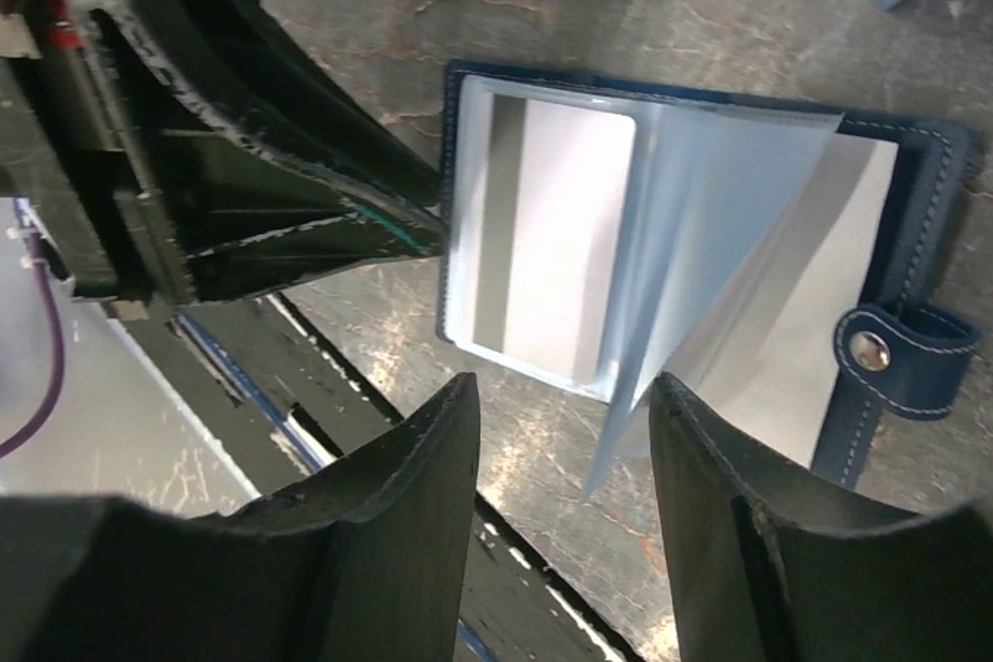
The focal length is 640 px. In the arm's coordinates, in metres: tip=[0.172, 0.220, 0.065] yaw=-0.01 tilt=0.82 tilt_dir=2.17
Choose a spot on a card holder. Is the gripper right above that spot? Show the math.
Card holder: at (899, 343)
Spot straight below the gripper: (653, 334)
Gap right in the picture ≈ 0.067 m
Gap up in the picture ≈ 0.007 m
Picture right, in the arm's axes = (cos(yaw), sin(yaw)) = (cos(-0.01), sin(-0.01)) = (1.000, -0.010)
Picture up, in the arm's axes = (-sin(yaw), cos(yaw)) = (0.010, 1.000)
Move = gap right × picture right + gap up × picture up = 0.067 × (1.000, -0.010) + 0.007 × (0.010, 1.000) = (0.067, 0.006) m
Goal = tip + move = (0.172, 0.220) + (0.067, 0.006) = (0.239, 0.226) m
Length of the move = √(0.067² + 0.006²) = 0.067 m
Lined up (within 0.02 m)? 0.067 ≥ 0.02, so no
